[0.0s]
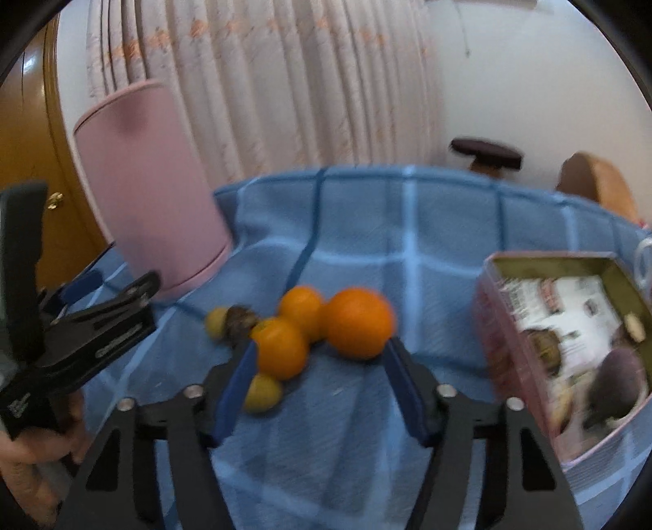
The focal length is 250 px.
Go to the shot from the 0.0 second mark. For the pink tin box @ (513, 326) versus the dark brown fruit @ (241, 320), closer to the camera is the pink tin box.
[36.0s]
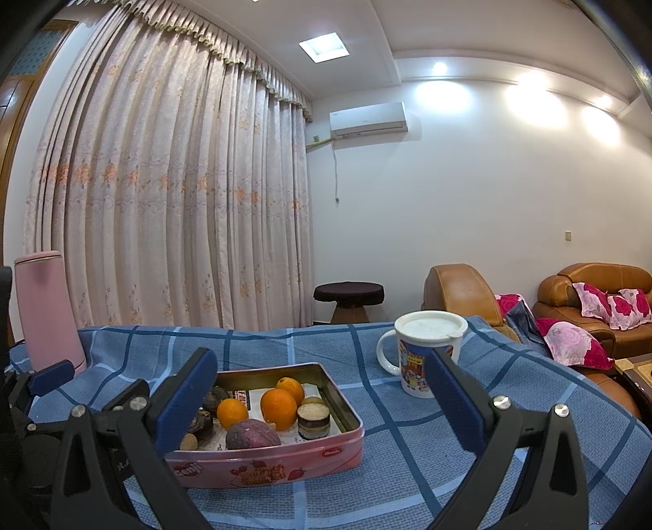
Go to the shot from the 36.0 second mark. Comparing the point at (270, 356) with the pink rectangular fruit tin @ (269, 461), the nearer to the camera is the pink rectangular fruit tin @ (269, 461).
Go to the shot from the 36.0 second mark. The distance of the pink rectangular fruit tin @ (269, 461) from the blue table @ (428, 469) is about 14 centimetres.
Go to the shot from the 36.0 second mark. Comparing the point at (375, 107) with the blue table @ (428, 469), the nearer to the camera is the blue table @ (428, 469).
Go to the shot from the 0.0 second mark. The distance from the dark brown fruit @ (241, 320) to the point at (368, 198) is 19 centimetres.
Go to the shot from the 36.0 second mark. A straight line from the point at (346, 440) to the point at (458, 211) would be 245 centimetres long.
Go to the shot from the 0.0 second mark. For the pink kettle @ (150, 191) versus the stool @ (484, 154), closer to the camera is the pink kettle.
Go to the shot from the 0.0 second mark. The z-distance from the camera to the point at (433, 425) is 6 centimetres.
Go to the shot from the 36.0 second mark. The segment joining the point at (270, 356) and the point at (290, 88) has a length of 276 centimetres.
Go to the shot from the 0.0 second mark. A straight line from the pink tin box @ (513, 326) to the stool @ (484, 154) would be 190 centimetres long.
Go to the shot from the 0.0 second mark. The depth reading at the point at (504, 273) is 16 centimetres.
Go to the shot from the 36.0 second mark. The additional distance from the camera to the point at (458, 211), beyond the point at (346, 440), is 190 centimetres.
